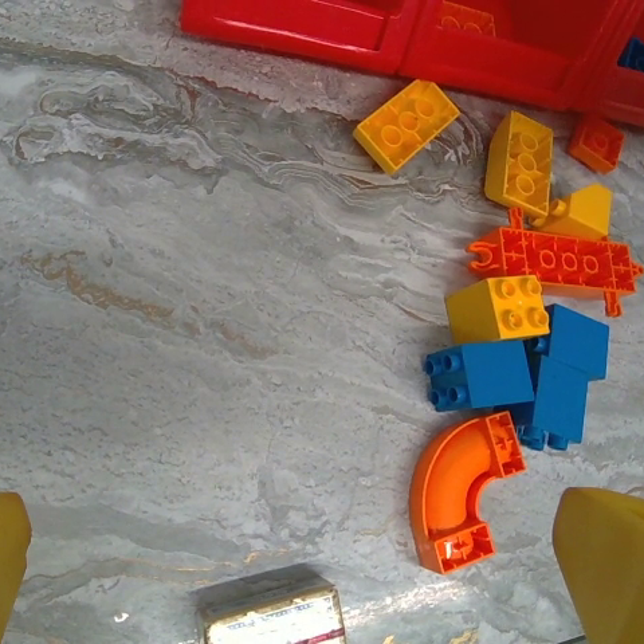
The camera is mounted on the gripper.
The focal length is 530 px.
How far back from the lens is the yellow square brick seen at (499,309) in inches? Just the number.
10.4

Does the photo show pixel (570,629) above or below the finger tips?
below

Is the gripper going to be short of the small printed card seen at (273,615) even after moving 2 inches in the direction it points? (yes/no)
yes

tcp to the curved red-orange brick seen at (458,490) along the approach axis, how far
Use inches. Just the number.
5.3

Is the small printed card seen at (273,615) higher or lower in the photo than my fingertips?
lower

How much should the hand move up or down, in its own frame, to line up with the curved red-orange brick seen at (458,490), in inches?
down 4.6

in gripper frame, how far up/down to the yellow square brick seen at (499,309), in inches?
down 1.4

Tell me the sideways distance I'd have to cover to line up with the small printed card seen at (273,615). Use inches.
left 0.2

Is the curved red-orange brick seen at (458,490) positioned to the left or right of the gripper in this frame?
right

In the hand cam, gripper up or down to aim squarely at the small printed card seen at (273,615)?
down

